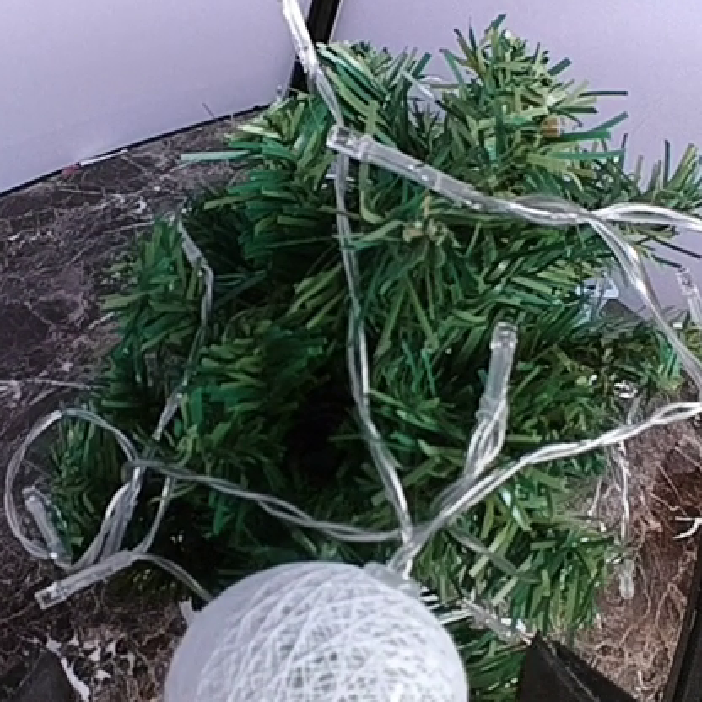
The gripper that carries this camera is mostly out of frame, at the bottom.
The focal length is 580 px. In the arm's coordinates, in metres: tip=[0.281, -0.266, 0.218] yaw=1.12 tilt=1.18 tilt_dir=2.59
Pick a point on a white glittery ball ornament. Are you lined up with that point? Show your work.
White glittery ball ornament: at (314, 674)
Going straight down, the gripper lands at: (296, 686)
Gap right in the image ≈ -0.004 m
Gap up in the image ≈ -0.004 m
Image right, in the arm's axes = (cos(yaw), sin(yaw)) = (cos(1.12), sin(1.12)) = (0.436, 0.900)
Image up, in the arm's axes = (-sin(yaw), cos(yaw)) = (-0.900, 0.436)
Move = gap right × image right + gap up × image up = -0.004 × (0.436, 0.900) + (-0.004) × (-0.900, 0.436) = (0.002, -0.005) m
Goal = tip + move = (0.281, -0.266) + (0.002, -0.005) = (0.283, -0.271) m
Distance to move = √(0.002² + (-0.005)²) = 0.005 m
Lined up (within 0.02 m)? 0.005 < 0.02, so yes
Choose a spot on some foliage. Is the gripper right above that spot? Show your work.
Foliage: at (247, 368)
Going straight down, the gripper lands at: (296, 686)
Gap right in the image ≈ -0.013 m
Gap up in the image ≈ 0.065 m
Image right, in the arm's axes = (cos(yaw), sin(yaw)) = (cos(1.12), sin(1.12)) = (0.436, 0.900)
Image up, in the arm's axes = (-sin(yaw), cos(yaw)) = (-0.900, 0.436)
Move = gap right × image right + gap up × image up = -0.013 × (0.436, 0.900) + 0.065 × (-0.900, 0.436) = (-0.064, 0.017) m
Goal = tip + move = (0.281, -0.266) + (-0.064, 0.017) = (0.217, -0.249) m
Distance to move = √((-0.064)² + 0.017²) = 0.066 m
Lined up (within 0.02 m)? 0.066 ≥ 0.02, so no
